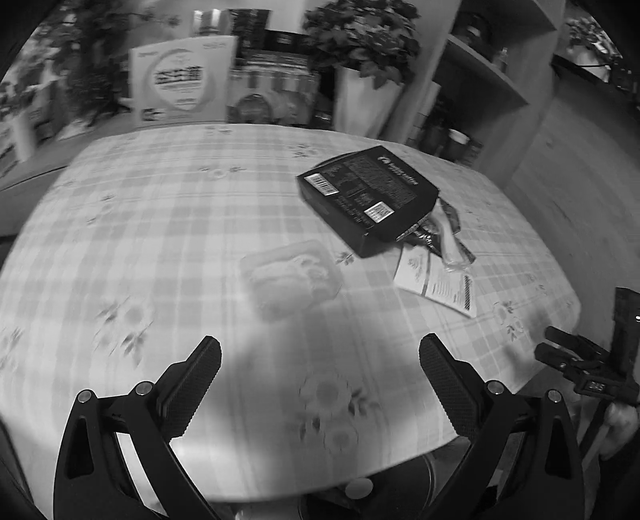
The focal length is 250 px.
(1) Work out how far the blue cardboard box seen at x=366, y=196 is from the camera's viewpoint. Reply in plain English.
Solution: 26.7 cm from the camera.
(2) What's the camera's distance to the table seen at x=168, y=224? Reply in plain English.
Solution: Estimated at 23.2 cm.
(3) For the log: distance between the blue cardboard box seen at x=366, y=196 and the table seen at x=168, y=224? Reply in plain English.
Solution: Close to 22.4 cm.
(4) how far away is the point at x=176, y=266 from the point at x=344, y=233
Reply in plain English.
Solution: Just about 17.3 cm.
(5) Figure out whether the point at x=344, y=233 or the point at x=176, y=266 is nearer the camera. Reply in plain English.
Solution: Closer: the point at x=176, y=266
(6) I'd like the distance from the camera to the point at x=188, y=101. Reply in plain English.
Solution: Depth: 43.9 cm.
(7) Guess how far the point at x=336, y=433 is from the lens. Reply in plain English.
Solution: The depth is 14.8 cm.
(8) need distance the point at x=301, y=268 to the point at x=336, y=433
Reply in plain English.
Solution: Around 15.1 cm.
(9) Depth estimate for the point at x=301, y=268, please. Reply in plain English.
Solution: The point at x=301, y=268 sits about 23.6 cm away.
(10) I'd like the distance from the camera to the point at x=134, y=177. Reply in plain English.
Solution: The depth is 27.0 cm.
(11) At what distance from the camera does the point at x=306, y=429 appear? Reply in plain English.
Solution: It's about 14.6 cm away.
